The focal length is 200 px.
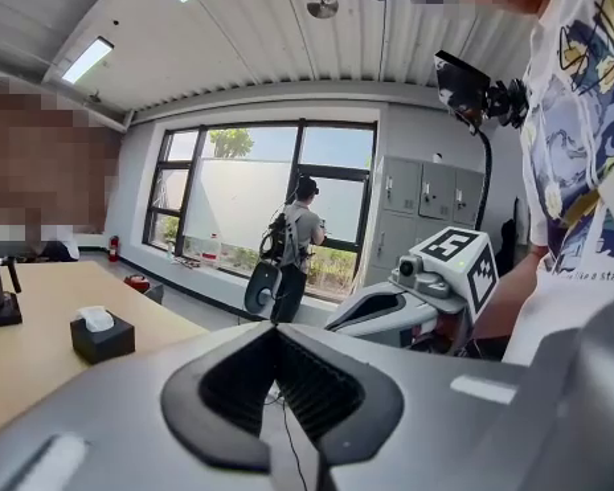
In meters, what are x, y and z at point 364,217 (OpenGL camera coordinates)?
(0.659, 0.310, -2.264)

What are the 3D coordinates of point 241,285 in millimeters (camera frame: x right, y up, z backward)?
(-774, -488, -2294)

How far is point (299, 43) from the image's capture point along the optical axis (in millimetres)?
1372

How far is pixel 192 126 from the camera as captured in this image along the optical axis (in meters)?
2.662

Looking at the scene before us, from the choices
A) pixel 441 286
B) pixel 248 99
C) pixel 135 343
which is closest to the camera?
pixel 441 286

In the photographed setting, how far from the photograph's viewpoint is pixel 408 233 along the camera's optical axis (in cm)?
150.6

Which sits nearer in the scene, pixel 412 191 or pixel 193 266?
pixel 412 191

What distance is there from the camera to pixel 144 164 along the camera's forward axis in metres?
2.531

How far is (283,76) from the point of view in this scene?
6.169 feet

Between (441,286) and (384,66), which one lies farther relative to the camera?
(384,66)

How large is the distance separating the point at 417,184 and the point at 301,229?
1013 mm

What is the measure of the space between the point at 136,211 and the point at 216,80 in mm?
2471

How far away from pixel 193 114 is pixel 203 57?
1052 millimetres

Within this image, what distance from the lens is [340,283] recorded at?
2.394m

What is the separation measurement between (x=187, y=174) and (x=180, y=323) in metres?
3.023

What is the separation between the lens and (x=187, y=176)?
2727mm

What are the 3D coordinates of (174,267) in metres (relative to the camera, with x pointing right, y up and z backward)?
(-1.867, -0.353, -2.449)

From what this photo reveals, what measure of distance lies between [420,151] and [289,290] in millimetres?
1954

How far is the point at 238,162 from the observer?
8.436ft

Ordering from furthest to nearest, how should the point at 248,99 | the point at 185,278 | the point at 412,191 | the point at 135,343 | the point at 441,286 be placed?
the point at 185,278, the point at 248,99, the point at 412,191, the point at 135,343, the point at 441,286

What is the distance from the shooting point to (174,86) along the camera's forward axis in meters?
1.955

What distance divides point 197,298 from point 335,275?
1822 mm

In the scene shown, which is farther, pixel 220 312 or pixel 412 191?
pixel 220 312
